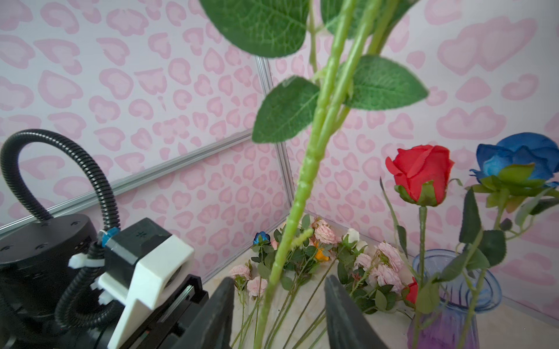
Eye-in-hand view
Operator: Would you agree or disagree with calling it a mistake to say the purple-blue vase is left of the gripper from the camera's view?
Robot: agree
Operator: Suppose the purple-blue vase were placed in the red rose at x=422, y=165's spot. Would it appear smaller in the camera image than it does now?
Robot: no
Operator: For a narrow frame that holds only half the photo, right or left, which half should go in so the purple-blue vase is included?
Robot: right
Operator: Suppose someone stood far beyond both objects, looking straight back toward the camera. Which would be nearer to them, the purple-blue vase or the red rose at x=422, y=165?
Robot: the purple-blue vase
